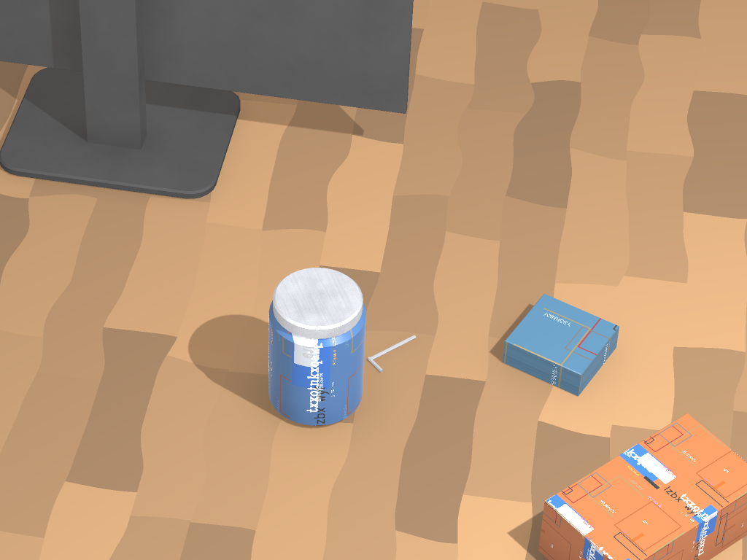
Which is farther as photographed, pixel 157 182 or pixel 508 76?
pixel 508 76

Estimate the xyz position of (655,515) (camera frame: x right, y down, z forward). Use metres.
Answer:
(0.234, 0.196, 1.982)

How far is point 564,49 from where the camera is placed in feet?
8.351

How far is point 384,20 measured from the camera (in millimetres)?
2261

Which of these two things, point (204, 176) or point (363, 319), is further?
point (204, 176)

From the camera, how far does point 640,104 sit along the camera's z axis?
97.72 inches

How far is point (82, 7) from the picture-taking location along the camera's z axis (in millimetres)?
2275

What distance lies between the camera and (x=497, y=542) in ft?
6.692

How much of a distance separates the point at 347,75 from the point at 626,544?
594 millimetres

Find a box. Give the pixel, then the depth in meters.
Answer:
(560, 344), 2.177 meters

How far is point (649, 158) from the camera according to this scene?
2419 mm

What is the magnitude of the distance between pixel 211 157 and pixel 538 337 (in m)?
0.409

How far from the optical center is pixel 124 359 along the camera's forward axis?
2.184 meters

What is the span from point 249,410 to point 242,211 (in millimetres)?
269

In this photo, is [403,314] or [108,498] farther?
[403,314]

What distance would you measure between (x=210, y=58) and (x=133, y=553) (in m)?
0.546

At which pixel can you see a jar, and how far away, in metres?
[316,346], 2.057 metres

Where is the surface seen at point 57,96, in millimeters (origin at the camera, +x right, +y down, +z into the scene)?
(-323, -188, 2442)

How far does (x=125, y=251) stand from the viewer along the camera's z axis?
2.290 meters
